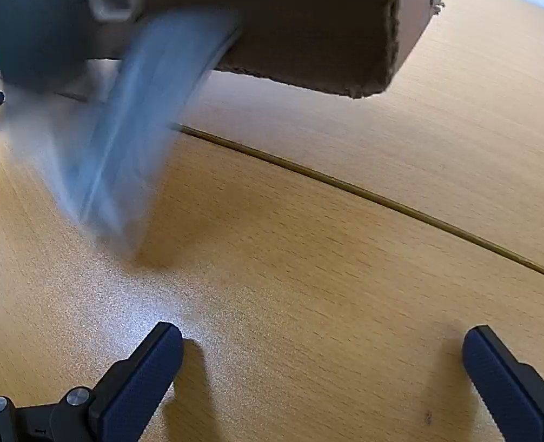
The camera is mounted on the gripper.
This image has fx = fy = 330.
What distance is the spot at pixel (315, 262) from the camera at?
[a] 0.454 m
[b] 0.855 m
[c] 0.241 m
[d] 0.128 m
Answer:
d
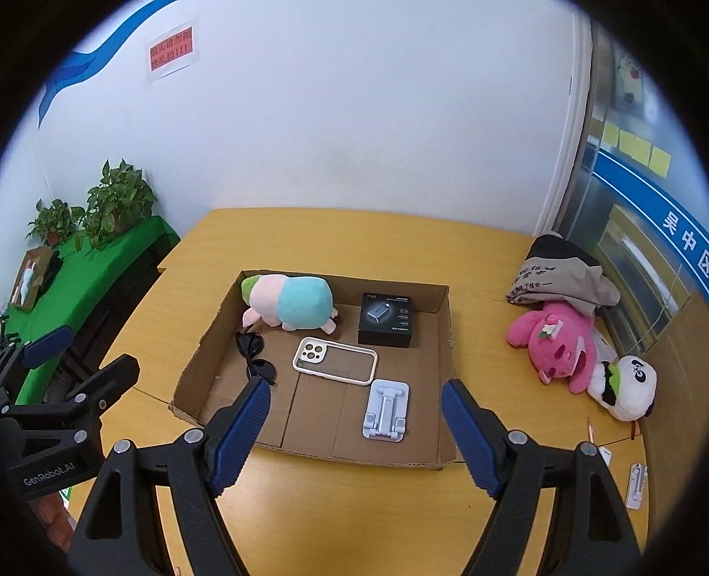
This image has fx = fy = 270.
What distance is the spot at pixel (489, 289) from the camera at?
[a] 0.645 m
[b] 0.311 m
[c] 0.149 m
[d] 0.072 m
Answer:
a
